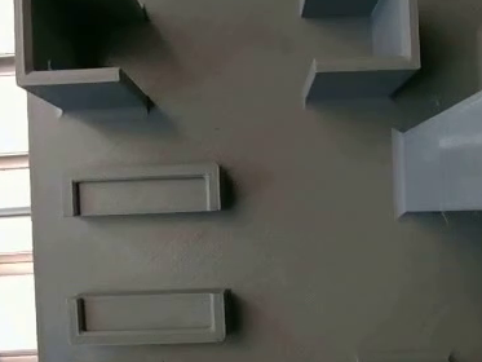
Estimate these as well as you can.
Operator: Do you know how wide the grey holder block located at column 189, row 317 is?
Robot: around 1.9 centimetres
